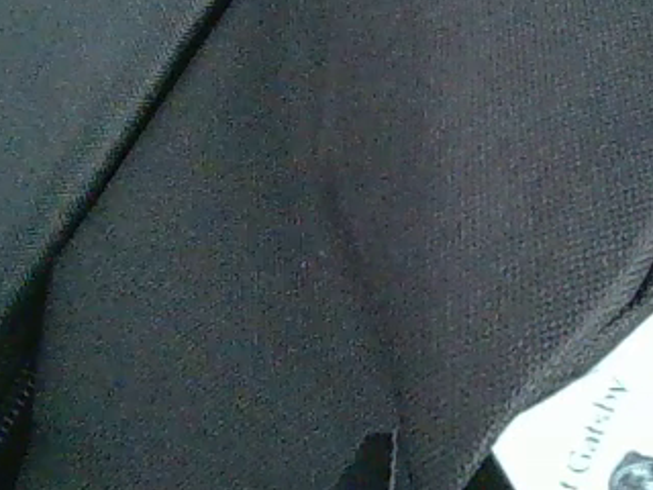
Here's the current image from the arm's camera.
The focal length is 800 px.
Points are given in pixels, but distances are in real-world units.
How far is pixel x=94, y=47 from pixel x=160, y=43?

15 mm

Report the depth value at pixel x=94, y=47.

167 mm

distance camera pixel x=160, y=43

162 mm

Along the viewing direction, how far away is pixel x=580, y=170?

88 mm

